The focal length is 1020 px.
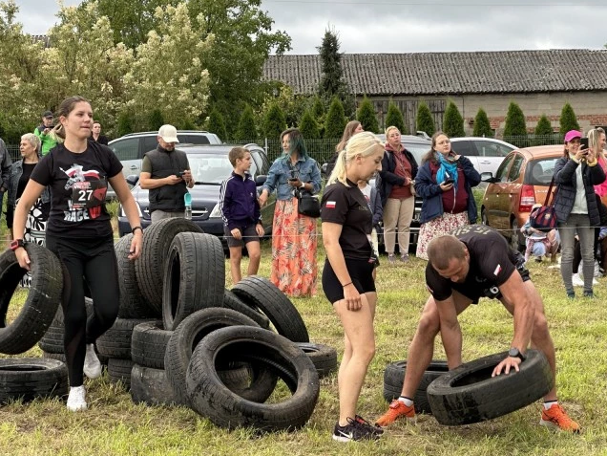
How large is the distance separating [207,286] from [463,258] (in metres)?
2.11

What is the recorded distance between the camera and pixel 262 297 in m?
8.10

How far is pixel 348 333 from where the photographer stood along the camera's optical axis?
604cm

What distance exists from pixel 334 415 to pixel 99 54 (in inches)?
1279

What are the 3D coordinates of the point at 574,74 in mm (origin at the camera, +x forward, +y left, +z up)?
(56420, -14821, 8415)

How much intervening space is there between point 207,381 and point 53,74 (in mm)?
31120

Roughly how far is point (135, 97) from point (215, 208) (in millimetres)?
22911

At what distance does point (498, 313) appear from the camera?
10852mm

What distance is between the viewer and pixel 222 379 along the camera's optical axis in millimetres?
6890

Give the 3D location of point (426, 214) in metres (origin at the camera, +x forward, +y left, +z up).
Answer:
(13.49, -1.61, 0.18)

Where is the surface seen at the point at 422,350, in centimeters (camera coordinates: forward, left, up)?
(646, -75, -77)

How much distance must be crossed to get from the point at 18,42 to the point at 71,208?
32.8m

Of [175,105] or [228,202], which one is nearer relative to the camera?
[228,202]

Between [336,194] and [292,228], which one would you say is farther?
[292,228]

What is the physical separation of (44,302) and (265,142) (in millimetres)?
23403

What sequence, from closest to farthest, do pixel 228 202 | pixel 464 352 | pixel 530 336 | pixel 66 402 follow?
1. pixel 530 336
2. pixel 66 402
3. pixel 464 352
4. pixel 228 202

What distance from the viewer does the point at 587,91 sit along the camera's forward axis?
54.9m

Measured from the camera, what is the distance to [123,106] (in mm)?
37454

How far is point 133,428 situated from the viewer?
625 centimetres

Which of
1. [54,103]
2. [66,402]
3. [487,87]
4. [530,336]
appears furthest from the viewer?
[487,87]

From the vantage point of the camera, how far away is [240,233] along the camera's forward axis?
37.8 feet

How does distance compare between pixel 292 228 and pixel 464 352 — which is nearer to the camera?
pixel 464 352

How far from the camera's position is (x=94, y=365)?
737 centimetres
